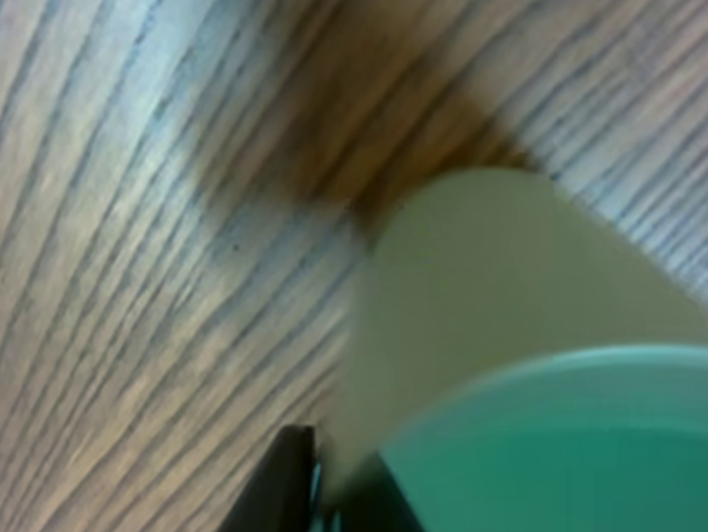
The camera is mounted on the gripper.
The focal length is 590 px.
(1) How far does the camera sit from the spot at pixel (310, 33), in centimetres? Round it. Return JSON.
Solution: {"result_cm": 13}
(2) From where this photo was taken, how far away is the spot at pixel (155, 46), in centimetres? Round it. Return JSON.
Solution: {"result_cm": 13}
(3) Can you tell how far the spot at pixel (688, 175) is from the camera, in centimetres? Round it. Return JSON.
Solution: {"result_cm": 15}
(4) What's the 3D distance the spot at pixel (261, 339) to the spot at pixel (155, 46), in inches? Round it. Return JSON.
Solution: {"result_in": 3}
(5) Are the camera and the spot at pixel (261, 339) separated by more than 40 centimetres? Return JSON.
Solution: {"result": false}
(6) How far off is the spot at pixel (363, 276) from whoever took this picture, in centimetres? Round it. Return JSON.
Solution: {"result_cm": 16}
